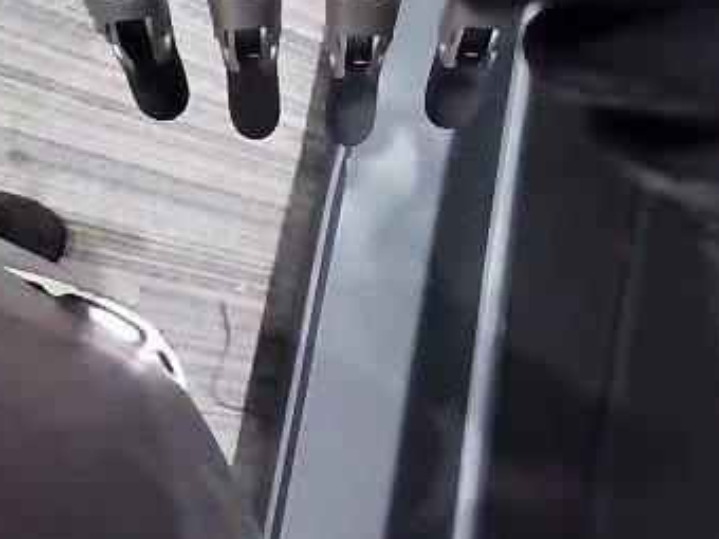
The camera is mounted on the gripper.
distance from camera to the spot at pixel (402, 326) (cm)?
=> 57.8 centimeters
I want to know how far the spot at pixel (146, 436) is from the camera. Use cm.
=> 12.4 centimeters
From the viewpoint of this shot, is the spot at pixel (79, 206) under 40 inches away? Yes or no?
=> yes
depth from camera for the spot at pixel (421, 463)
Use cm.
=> 58.1 centimeters
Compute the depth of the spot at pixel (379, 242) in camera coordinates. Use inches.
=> 22.5 inches
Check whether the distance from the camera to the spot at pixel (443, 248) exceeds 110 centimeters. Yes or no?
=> no
